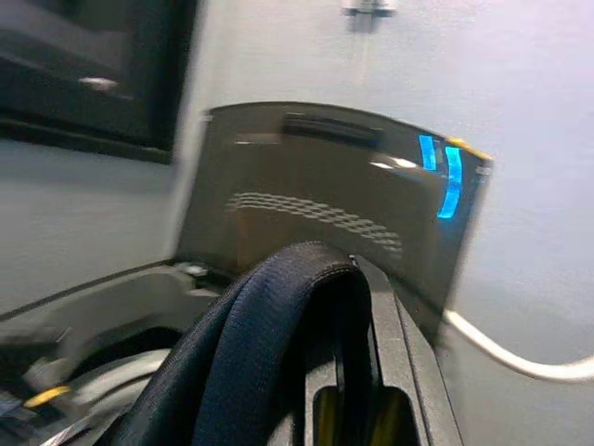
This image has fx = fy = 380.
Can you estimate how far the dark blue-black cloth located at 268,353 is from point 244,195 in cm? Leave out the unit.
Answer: 50.8
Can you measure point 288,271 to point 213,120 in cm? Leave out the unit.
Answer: 54.6
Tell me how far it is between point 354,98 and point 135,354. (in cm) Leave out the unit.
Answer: 55.2
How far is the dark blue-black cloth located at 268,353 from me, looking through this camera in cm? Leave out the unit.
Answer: 6.2
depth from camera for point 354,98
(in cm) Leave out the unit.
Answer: 68.4
